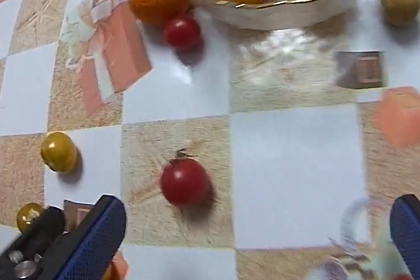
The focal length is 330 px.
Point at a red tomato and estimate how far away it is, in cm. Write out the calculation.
Position in the image: (184, 180)
Endpoints: (181, 157), (187, 205)
Size in the image = √((187 − 181)² + (205 − 157)²) = 48 px
True size ≈ 2.2 cm
Distance from the camera = focal length × true size ÷ size in the image = 330 × 2.2 ÷ 48 = 15.1 cm
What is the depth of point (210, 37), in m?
0.18
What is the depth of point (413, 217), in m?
0.09
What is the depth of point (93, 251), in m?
0.08
